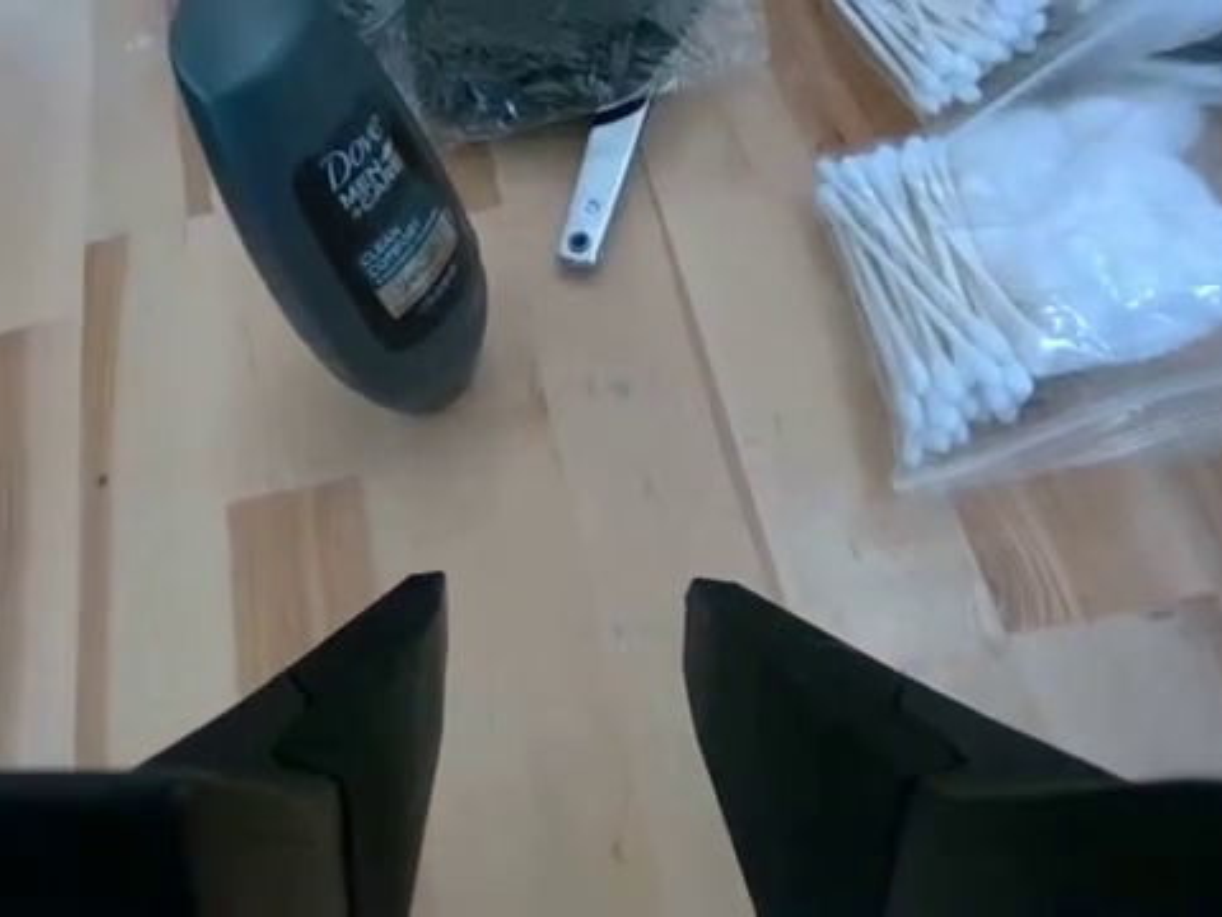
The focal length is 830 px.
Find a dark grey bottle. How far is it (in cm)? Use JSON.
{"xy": [329, 177], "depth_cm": 14.6}
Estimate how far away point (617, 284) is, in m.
0.228
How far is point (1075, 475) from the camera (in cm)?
19.0
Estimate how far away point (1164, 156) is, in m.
0.183
